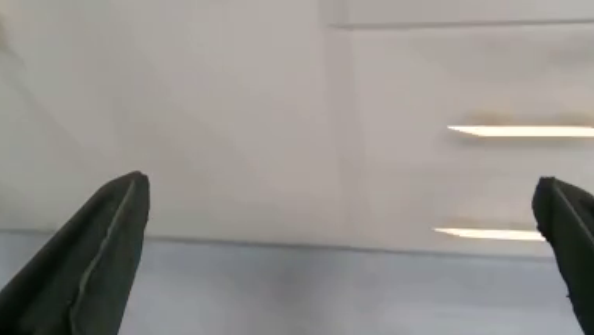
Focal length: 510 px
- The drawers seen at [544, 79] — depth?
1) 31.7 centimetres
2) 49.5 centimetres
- 2
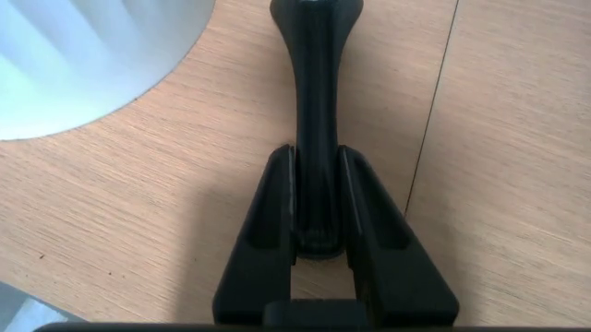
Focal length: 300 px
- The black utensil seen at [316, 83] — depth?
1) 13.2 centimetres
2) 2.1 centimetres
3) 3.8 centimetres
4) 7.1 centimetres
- 1
